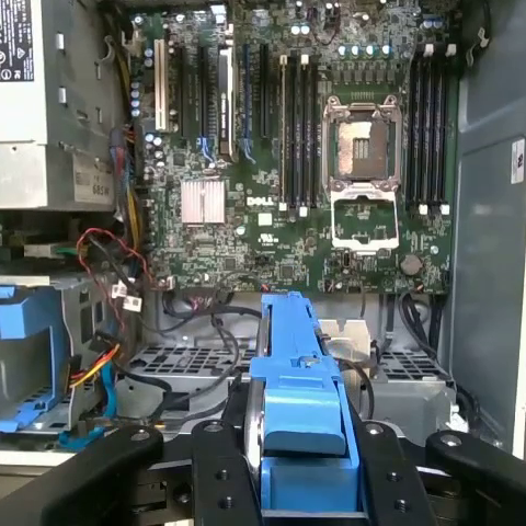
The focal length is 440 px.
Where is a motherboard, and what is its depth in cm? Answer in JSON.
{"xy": [294, 123], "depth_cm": 43.6}
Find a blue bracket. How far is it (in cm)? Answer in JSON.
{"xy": [19, 320], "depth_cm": 33.3}
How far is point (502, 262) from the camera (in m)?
0.341
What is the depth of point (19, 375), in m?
0.386
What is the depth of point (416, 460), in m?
0.115
